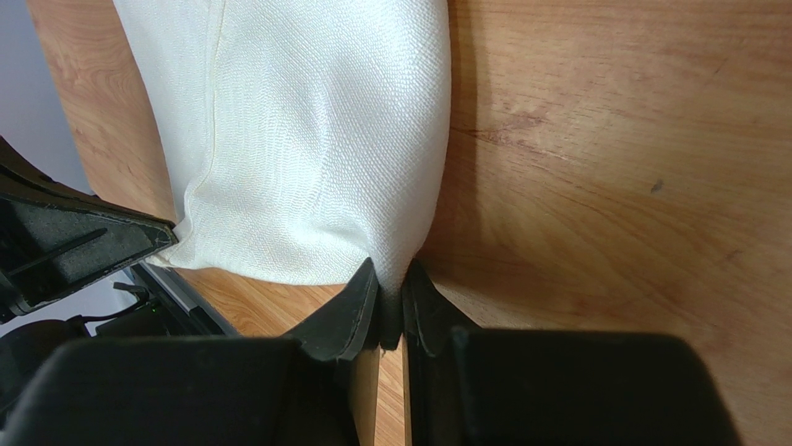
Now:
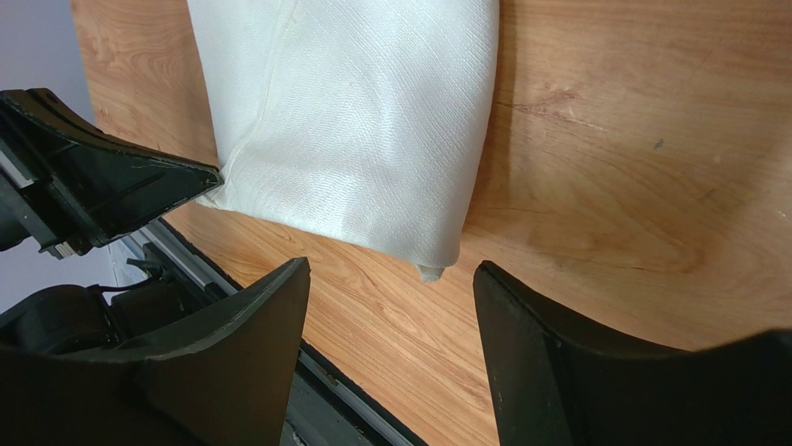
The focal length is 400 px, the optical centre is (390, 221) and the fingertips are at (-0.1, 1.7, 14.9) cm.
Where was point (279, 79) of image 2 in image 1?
[219, 107]
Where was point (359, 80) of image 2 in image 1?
[293, 102]
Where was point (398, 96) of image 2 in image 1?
[330, 120]
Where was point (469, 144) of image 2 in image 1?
[418, 179]
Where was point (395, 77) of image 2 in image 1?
[329, 96]
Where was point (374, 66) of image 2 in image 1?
[310, 85]
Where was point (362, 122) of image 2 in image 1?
[301, 156]
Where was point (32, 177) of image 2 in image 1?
out of view
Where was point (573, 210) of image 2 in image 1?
[550, 263]
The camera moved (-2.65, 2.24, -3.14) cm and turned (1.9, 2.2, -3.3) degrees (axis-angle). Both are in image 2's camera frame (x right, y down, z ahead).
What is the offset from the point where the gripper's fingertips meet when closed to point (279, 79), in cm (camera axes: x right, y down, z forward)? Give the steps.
Same point in image 1: (219, 107)
Lens distortion: small
Without the rotation = (219, 107) rotated by (-1.9, -2.2, 3.3) degrees = (209, 109)
Parallax in x = 209 - 279 = -70 px
Pixels from centre = 209 - 390 = -181 px
Depth = (focal length × move right - pixels from centre × move ahead) / parallax = (400 × (-2.65) - (-181) × (-3.14)) / (-70) = (-1060 - 568.34) / (-70) = -1628.34 / (-70) = 23.3 cm
Right of the camera = (x - centre x) × depth / focal length = (279 - 390) × 23.3 / 400 = -6.5 cm
Down from the camera = (y - centre y) × depth / focal length = (79 - 221) × 23.3 / 400 = -8.3 cm
From the fingertips = (right, down, depth) - fingertips = (-6.5, -8.3, 23.3) - (-0.1, 1.7, 14.9) = (-6.4, -10.0, 8.4) cm
Between the fingers? no
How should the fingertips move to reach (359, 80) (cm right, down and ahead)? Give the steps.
Same point in image 1: (293, 102)
Lens distortion: small
Without the rotation = (293, 102) rotated by (-1.9, -2.2, 3.3) degrees = (284, 109)
Parallax in x = 284 - 359 = -75 px
Pixels from centre = 284 - 390 = -106 px
Depth = (focal length × move right - pixels from centre × move ahead) / parallax = (400 × (-2.65) - (-106) × (-3.14)) / (-75) = (-1060 - 332.84) / (-75) = -1392.84 / (-75) = 18.6 cm
Right of the camera = (x - centre x) × depth / focal length = (359 - 390) × 18.6 / 400 = -1.4 cm
Down from the camera = (y - centre y) × depth / focal length = (80 - 221) × 18.6 / 400 = -6.6 cm
From the fingertips = (right, down, depth) - fingertips = (-1.4, -6.6, 18.6) - (-0.1, 1.7, 14.9) = (-1.3, -8.3, 3.7) cm
Between the fingers? no
